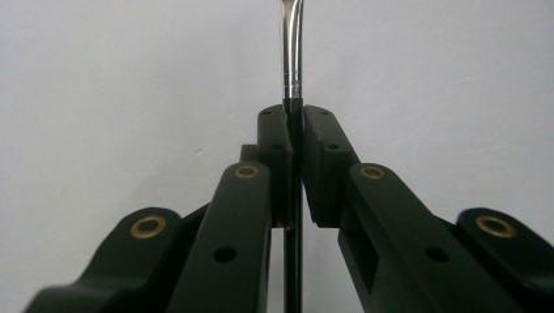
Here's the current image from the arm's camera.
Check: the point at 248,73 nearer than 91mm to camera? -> no
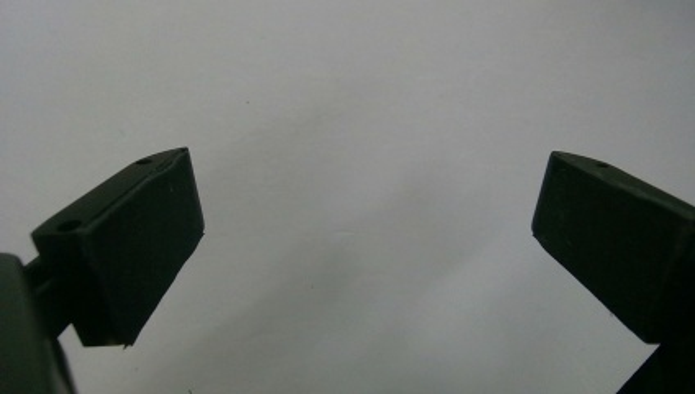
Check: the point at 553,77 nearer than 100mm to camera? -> no
